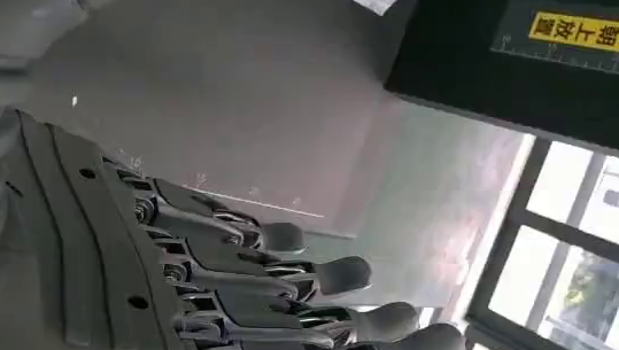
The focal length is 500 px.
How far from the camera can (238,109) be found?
12.78 inches

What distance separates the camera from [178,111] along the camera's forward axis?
298 millimetres

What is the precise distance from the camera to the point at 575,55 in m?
0.31

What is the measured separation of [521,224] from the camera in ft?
6.28

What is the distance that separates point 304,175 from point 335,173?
0.115 feet

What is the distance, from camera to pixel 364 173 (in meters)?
0.43

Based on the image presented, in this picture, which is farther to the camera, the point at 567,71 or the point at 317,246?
the point at 317,246

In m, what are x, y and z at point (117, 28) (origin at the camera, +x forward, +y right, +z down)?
(0.261, -0.097, -0.076)

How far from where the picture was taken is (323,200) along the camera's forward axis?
408 mm

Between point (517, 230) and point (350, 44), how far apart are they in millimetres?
1773

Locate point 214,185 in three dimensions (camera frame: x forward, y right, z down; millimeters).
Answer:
(332, -61, 6)

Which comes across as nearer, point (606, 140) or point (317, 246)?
point (606, 140)

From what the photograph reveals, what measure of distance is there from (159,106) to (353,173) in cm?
18.7

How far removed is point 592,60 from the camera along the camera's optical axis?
0.30 m

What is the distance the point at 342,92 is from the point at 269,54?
7.9 centimetres

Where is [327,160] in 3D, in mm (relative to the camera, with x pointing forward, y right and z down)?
(398, 16, -12)

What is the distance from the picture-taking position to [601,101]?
0.956 feet

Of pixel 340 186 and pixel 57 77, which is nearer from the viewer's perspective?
pixel 57 77

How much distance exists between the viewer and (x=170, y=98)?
0.29 meters

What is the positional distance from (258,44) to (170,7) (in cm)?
6.3

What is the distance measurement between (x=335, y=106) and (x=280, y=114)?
5.4 cm
